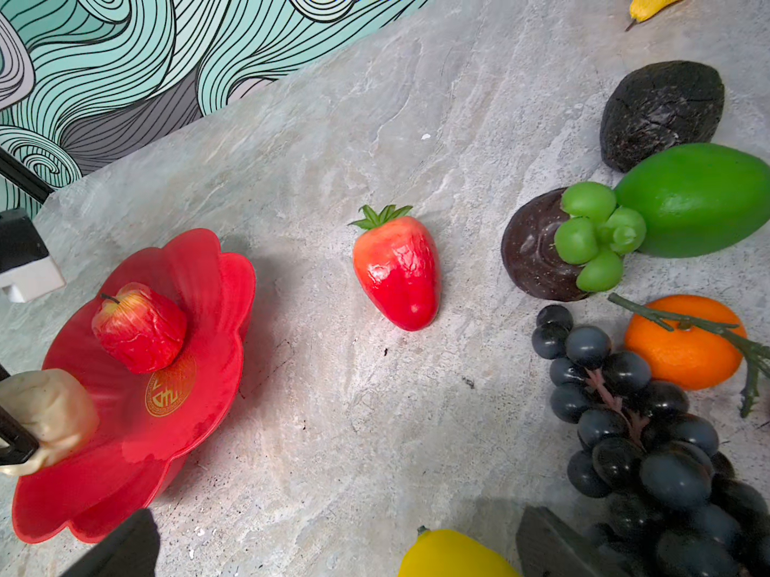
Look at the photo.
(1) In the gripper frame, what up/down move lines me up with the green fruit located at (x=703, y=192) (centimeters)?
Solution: 6.0 up
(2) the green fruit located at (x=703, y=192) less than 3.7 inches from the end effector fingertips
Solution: No.
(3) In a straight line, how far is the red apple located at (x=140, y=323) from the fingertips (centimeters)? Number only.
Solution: 27.1
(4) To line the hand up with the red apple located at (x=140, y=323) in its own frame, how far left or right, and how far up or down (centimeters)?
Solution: 16.2 left / 5.3 down
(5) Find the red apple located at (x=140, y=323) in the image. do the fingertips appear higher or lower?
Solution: Lower.
